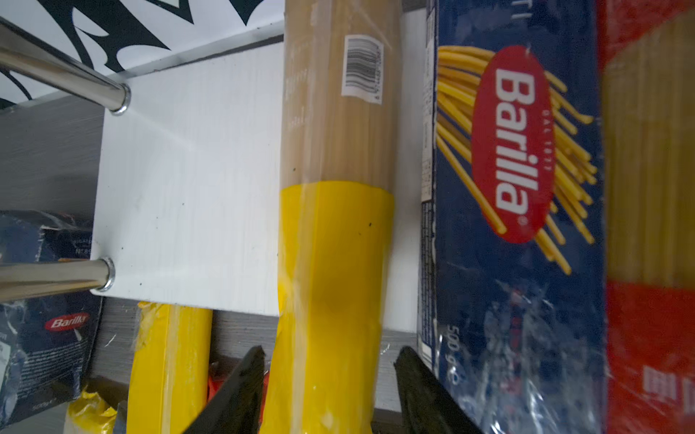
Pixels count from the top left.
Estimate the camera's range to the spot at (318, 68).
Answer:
about 15.2 centimetres
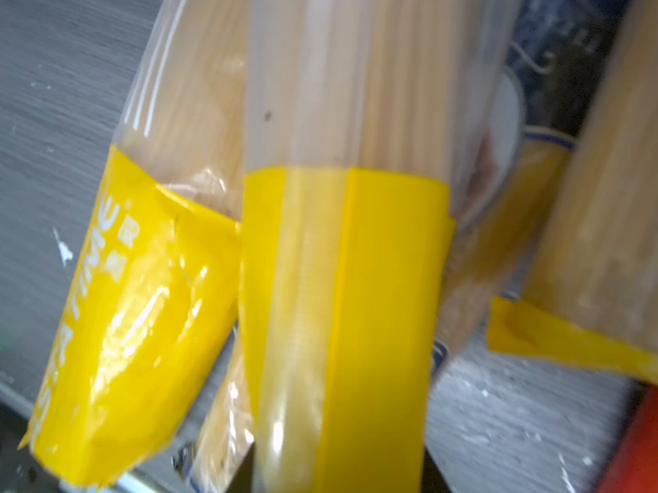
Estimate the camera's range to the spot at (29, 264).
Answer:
about 19.7 centimetres
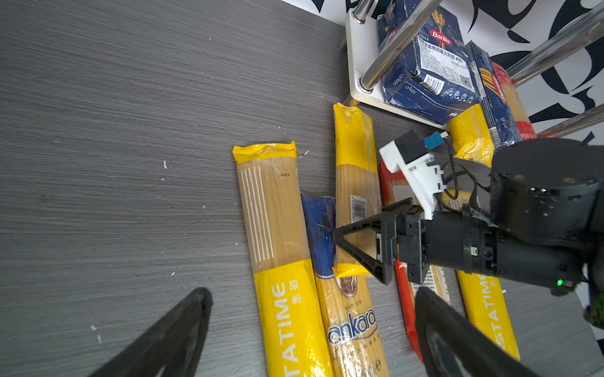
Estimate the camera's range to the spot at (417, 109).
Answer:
about 37.3 centimetres
